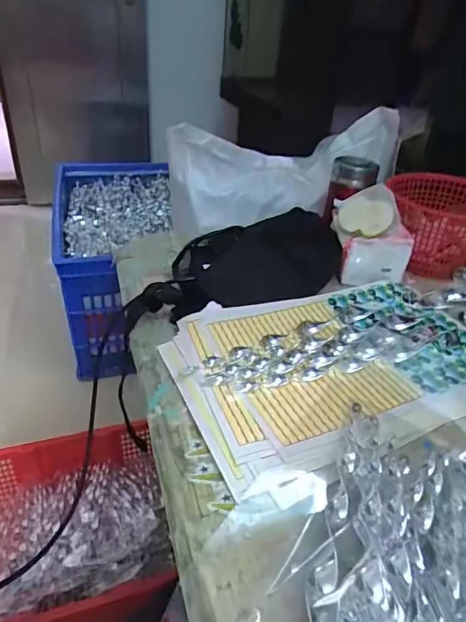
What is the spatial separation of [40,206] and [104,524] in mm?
2017

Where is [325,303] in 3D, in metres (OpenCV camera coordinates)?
(0.125, -0.011, 0.617)

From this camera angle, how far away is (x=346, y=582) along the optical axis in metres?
0.29

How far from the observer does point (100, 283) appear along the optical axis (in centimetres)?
120.4

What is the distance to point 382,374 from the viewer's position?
1.674 feet

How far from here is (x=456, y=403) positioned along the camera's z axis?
0.48 metres

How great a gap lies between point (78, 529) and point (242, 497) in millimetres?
588

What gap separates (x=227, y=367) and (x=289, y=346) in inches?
3.24

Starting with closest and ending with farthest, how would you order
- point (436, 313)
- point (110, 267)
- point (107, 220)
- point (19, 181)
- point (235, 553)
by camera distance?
point (235, 553), point (436, 313), point (110, 267), point (107, 220), point (19, 181)

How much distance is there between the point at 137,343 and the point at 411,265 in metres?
0.45

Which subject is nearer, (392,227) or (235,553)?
(235,553)

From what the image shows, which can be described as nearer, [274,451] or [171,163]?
[274,451]

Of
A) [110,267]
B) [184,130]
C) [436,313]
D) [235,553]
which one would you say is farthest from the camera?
[110,267]

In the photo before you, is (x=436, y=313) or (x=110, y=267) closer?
(x=436, y=313)

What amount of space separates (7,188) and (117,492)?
206.4 centimetres

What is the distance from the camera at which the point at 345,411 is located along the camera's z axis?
45.7 centimetres

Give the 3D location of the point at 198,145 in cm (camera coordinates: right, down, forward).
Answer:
(-6.2, -29.9, 82.4)

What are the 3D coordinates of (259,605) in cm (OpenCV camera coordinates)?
(1.9, 20.5, 31.8)

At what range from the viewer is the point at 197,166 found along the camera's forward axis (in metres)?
0.85

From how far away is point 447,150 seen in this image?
4.191ft

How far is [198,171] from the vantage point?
85.1 centimetres

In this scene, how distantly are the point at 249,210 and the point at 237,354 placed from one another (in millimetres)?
448

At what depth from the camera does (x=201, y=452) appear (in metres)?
0.42
